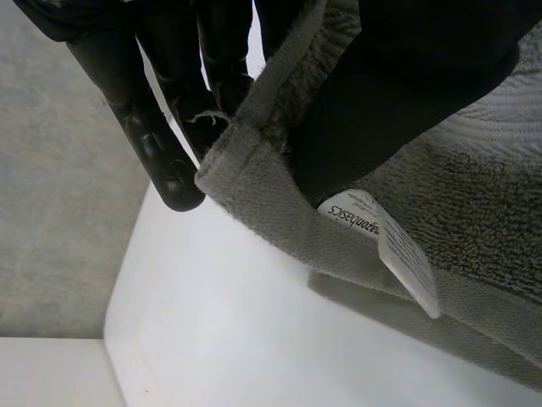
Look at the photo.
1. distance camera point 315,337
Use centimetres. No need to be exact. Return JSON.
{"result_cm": 21}
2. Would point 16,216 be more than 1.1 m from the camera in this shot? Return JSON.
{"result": false}
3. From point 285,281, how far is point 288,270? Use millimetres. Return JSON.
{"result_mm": 8}
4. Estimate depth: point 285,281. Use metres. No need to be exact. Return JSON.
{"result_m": 0.24}
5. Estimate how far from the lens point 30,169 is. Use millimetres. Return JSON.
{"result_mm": 452}
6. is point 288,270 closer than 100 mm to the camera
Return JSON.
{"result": false}
